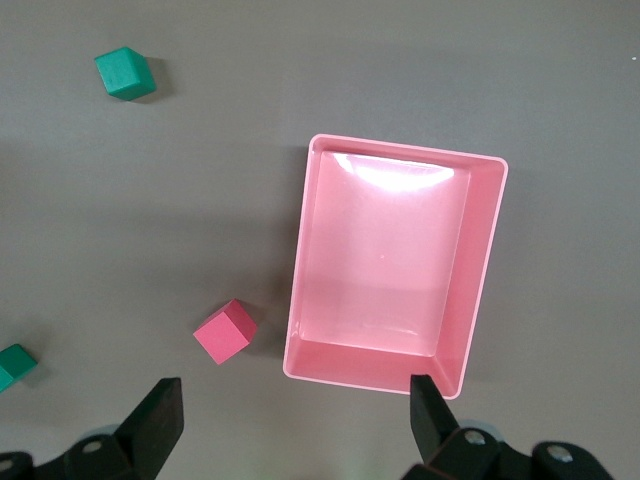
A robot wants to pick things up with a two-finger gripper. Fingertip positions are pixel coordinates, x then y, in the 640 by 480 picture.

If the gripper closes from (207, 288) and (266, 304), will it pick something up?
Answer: No

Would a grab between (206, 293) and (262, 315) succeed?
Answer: No

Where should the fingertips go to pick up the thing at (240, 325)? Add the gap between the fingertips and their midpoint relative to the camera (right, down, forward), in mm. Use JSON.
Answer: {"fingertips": [[202, 312], [249, 346]], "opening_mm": 87, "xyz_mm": [-145, 133, 584]}

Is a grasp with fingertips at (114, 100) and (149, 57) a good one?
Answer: Yes

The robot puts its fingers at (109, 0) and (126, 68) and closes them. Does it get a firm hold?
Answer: No

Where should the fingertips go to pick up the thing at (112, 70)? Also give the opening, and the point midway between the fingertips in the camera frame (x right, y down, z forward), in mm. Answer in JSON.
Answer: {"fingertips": [[123, 107], [136, 43]], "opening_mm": 88, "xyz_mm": [-269, -231, 535]}

